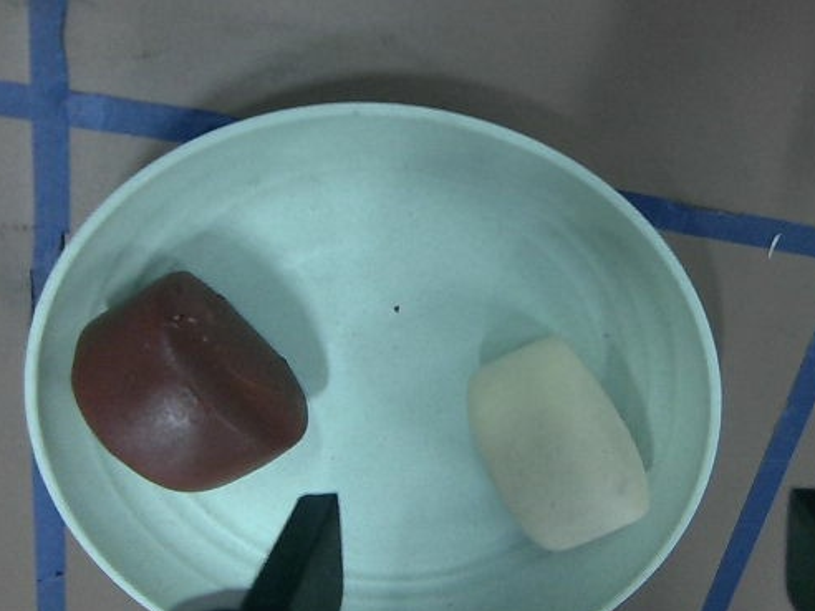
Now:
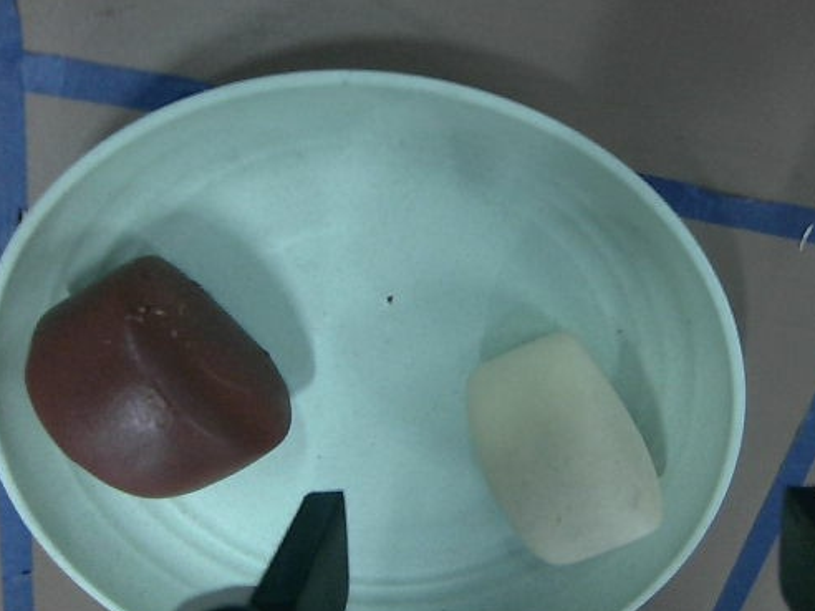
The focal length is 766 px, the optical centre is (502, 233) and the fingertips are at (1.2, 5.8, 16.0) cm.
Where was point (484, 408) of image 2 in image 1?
[483, 406]
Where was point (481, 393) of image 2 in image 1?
[480, 393]
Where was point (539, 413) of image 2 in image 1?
[533, 409]
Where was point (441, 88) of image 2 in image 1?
[441, 117]
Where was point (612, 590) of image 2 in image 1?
[607, 577]
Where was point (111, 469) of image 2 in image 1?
[149, 463]
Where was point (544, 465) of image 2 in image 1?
[538, 455]
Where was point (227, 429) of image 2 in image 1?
[252, 426]
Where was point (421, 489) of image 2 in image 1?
[427, 486]
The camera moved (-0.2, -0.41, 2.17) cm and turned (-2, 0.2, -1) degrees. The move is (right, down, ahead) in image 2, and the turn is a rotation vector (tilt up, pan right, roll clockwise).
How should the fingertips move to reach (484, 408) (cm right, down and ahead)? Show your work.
In image 1: (483, 406)
Lens distortion: small
Corrected for the turn = (483, 406) rotated by (2, -0.2, 1) degrees = (478, 378)
Shift in y = 378 - 408 = -30 px
Pixels from centre = 378 - 233 = 145 px
Depth = (focal length * move down - pixels from centre * move ahead) / shift = (766 * (-0.41) - 145 * 2.17) / (-30) = (-314.06 - 314.65) / (-30) = -628.71 / (-30) = 21.0 cm
Right of the camera = (x - centre x) * depth / focal length = (484 - 502) * 21.0 / 766 = -0.5 cm
Down from the camera = (y - centre y) * depth / focal length = (408 - 233) * 21.0 / 766 = 4.8 cm
From the fingertips = (right, down, depth) - fingertips = (-0.5, 4.8, 21.0) - (1.2, 5.8, 16.0) = (-1.7, -1.0, 5.0) cm
Between the fingers? no
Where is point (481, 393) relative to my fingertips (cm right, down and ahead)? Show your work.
In image 1: (480, 393)
Lens distortion: small
Corrected for the turn = (480, 393) rotated by (2, -0.2, 1) degrees = (475, 365)
Shift in y = 365 - 393 = -28 px
Pixels from centre = 365 - 233 = 132 px
Depth = (focal length * move down - pixels from centre * move ahead) / shift = (766 * (-0.41) - 132 * 2.17) / (-28) = (-314.06 - 286.44) / (-28) = -600.5 / (-28) = 21.4 cm
Right of the camera = (x - centre x) * depth / focal length = (481 - 502) * 21.4 / 766 = -0.6 cm
Down from the camera = (y - centre y) * depth / focal length = (393 - 233) * 21.4 / 766 = 4.5 cm
From the fingertips = (right, down, depth) - fingertips = (-0.6, 4.5, 21.4) - (1.2, 5.8, 16.0) = (-1.8, -1.3, 5.4) cm
Between the fingers? no
